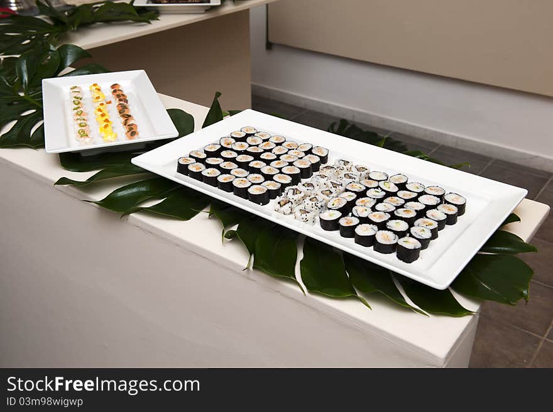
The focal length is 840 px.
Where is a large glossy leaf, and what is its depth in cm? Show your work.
Pixel: (136, 195)
Endpoints: (86, 201), (178, 183)
Apparent size = √((178 - 86)² + (201 - 183)²) = 94 px
Physical size ≈ 15.6 cm
Distance from the camera = focal length · physical size / apparent size = 840 · 15.6 / 94 = 139.4 cm
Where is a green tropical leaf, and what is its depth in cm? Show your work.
Pixel: (495, 279)
Endpoints: (453, 281), (531, 279)
Apparent size = √((531 - 453)² + (281 - 279)²) = 78 px
Physical size ≈ 11.2 cm
Distance from the camera = focal length · physical size / apparent size = 840 · 11.2 / 78 = 120.6 cm
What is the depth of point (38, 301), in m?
1.742
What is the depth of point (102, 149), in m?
1.533
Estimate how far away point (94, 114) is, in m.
1.643
